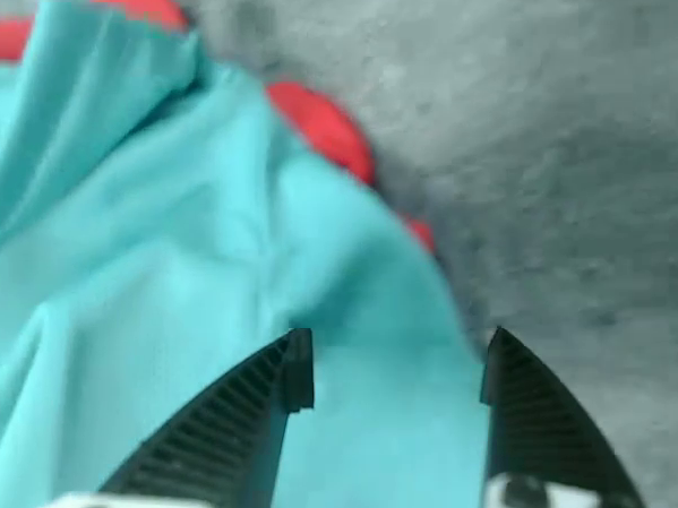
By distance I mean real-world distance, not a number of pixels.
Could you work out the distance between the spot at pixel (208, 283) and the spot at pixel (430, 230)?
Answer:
Around 2.4 in
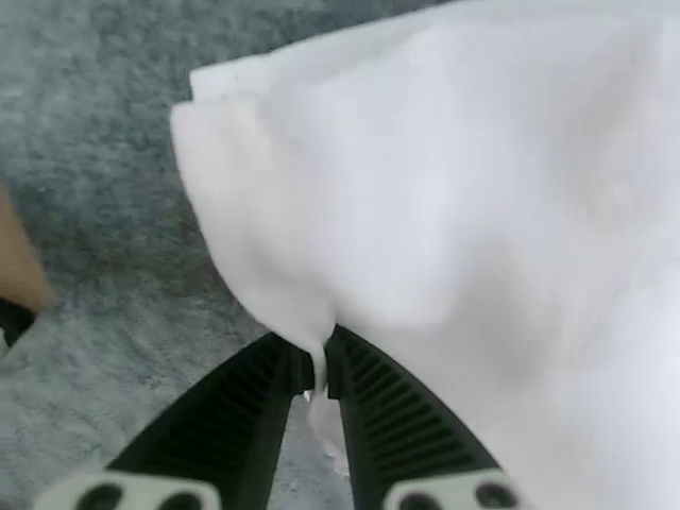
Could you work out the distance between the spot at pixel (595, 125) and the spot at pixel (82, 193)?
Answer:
Around 4.7 in
